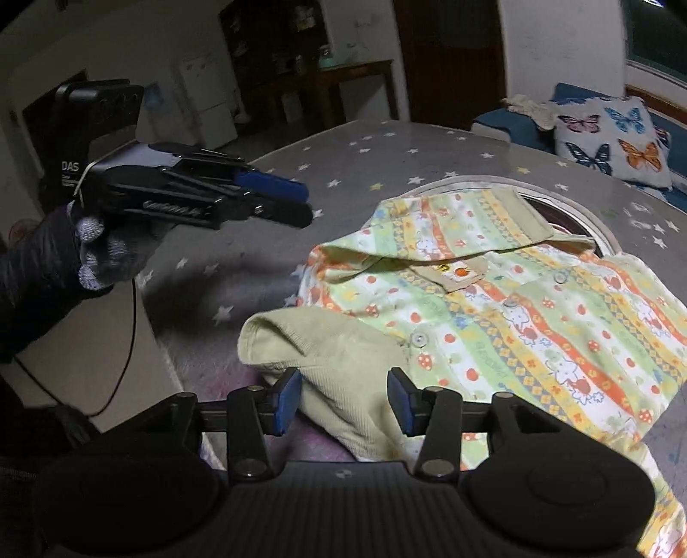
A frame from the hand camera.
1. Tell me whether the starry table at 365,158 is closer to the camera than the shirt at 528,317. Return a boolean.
False
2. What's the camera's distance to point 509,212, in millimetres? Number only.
333
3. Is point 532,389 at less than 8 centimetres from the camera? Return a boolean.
False
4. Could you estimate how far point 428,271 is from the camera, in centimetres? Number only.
28.6
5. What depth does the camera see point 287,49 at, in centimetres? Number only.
301.0
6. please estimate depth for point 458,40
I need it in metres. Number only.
1.598
